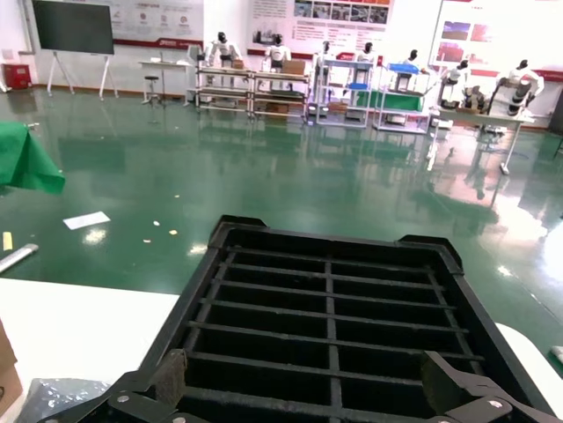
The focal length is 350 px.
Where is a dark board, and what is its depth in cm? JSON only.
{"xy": [69, 26], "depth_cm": 565.5}
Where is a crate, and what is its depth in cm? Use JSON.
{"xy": [290, 328], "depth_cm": 37.8}
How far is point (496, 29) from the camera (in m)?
5.943
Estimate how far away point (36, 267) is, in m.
1.801
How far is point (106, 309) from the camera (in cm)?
54.2
